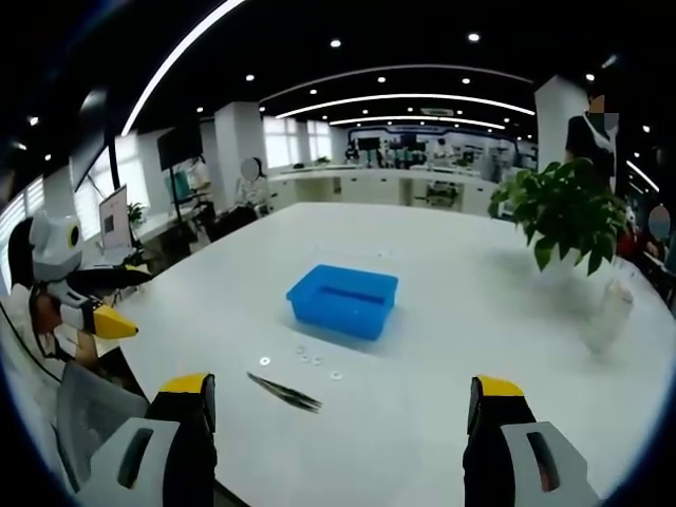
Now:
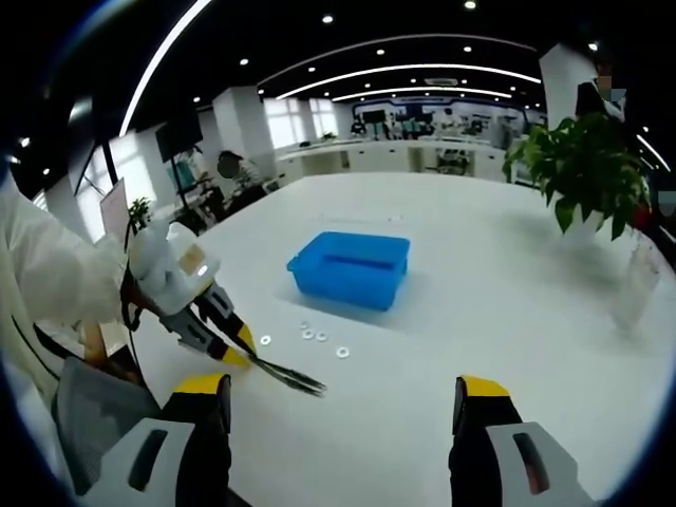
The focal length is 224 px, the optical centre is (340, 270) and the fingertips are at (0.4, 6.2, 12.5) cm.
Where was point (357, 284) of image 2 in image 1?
[351, 316]
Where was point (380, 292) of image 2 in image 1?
[370, 323]
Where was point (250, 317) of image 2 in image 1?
[249, 339]
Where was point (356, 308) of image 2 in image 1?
[348, 337]
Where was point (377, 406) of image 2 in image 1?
[367, 421]
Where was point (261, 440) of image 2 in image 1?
[261, 450]
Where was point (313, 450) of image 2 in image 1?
[310, 458]
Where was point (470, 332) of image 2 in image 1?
[451, 359]
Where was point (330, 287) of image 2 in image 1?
[324, 317]
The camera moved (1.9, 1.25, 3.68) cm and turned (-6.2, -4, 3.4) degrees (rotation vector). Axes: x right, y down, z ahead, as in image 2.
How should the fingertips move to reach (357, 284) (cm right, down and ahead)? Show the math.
Match in image 1: (351, 316)
Lens distortion: small
Without the rotation = (351, 316) rotated by (6.2, 4, -3.4) degrees = (368, 290)
Disparity in x = 368 − 357 = 11 px
Pixels from centre = 368 − 340 = 28 px
Depth = (focal length × move right − pixels from centre × move ahead) ÷ disparity = (224 × 1.9 − 28 × 3.68) ÷ 11 = (425.6 − 103.04) ÷ 11 = 322.56 ÷ 11 = 29.3 cm
Right of the camera = (x − centre x) × depth ÷ focal length = (357 − 340) × 29.3 ÷ 224 = 2.2 cm
Down from the camera = (y − centre y) × depth ÷ focal length = (284 − 270) × 29.3 ÷ 224 = 1.8 cm
Offset = (right, down, depth) − fingertips = (2.2, 1.8, 29.3) − (0.4, 6.2, 12.5) = (1.8, -4.4, 16.8) cm
Between the fingers? no
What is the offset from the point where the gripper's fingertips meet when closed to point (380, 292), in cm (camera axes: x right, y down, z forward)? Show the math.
Match in image 1: (370, 323)
Lens distortion: small
Without the rotation = (370, 323) rotated by (6.2, 4, -3.4) degrees = (388, 296)
Disparity in x = 388 − 380 = 8 px, too small to triangulate
Depth by eye ≈ 27.8 cm
Right of the camera = (x − centre x) × depth ÷ focal length = (380 − 340) × 27.8 ÷ 224 = 5.0 cm
Down from the camera = (y − centre y) × depth ÷ focal length = (292 − 270) × 27.8 ÷ 224 = 2.7 cm
Offset = (right, down, depth) − fingertips = (5.0, 2.7, 27.8) − (0.4, 6.2, 12.5) = (4.6, -3.5, 15.3) cm
Between the fingers? no
